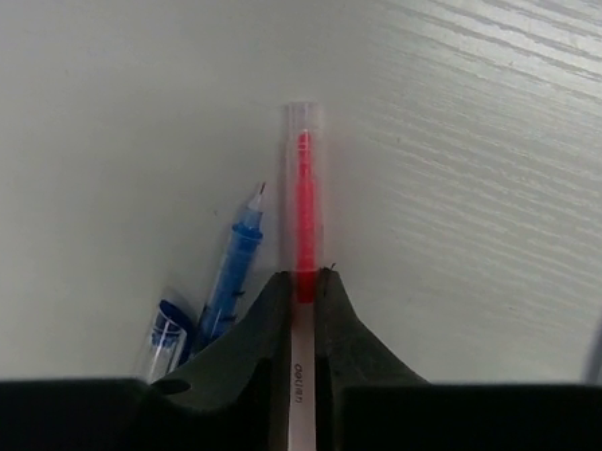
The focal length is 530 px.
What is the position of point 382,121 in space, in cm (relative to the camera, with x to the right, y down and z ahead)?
(2.2, -2.8, 14.2)

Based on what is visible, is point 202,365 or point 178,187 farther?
point 178,187

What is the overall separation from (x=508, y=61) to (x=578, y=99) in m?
0.02

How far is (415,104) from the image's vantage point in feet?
0.46

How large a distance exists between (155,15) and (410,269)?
9.8 cm

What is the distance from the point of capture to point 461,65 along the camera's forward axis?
0.448ft

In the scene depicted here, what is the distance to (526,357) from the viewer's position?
5.89 inches

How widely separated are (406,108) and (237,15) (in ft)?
0.17

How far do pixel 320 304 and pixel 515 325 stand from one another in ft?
0.20

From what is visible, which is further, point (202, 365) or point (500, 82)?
point (500, 82)

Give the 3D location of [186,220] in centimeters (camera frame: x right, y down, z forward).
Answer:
(-3.3, -0.1, 15.3)

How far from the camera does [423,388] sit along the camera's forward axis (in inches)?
1.31

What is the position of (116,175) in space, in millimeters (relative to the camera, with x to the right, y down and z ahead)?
(-52, -14, 153)

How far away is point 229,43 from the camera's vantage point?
0.467 ft

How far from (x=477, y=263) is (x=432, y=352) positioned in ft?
0.10

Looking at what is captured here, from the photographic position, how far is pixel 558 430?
0.102ft

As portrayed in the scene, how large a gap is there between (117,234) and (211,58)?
0.188 feet

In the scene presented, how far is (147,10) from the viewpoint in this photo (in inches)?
5.63

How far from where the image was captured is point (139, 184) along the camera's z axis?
153mm

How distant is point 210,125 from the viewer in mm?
147
